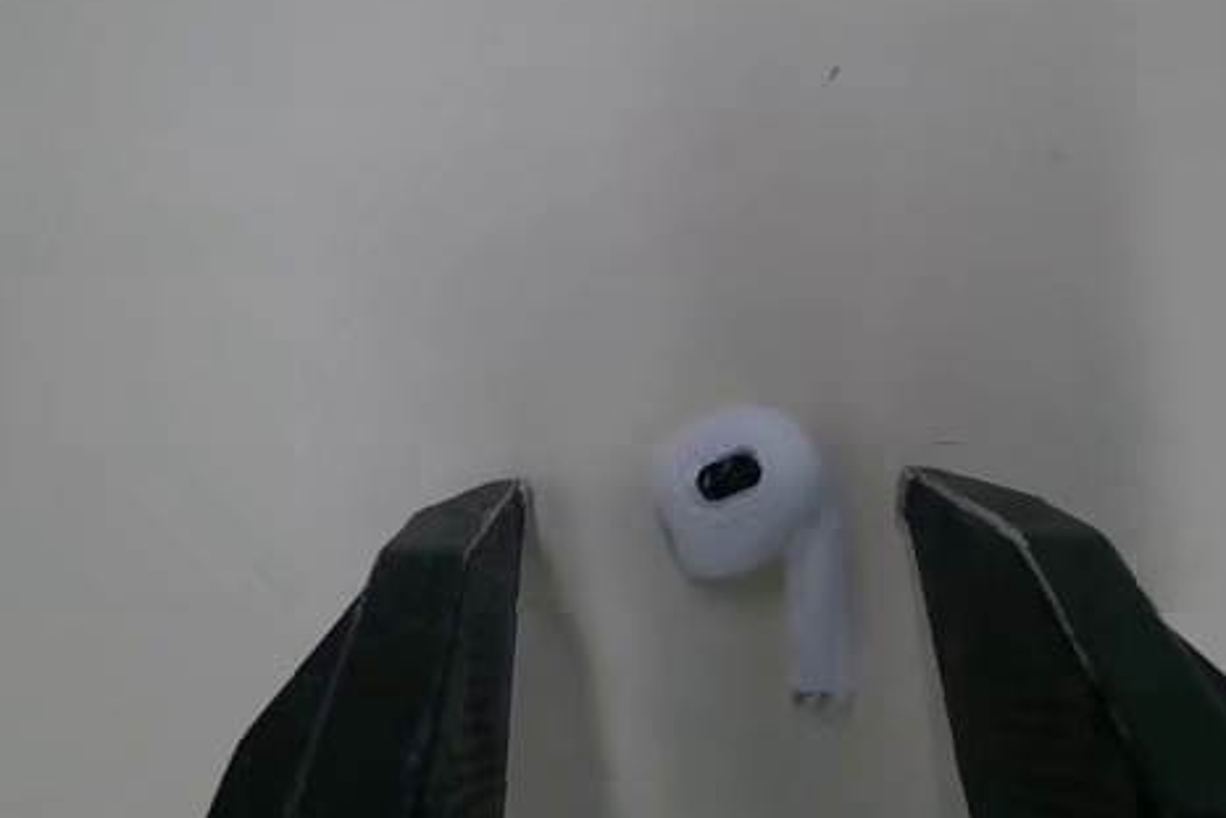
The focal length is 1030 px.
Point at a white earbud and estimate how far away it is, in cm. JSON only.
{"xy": [745, 501], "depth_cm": 10.0}
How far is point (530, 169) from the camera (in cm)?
10.4
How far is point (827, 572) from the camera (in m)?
0.101
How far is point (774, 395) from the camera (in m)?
0.102
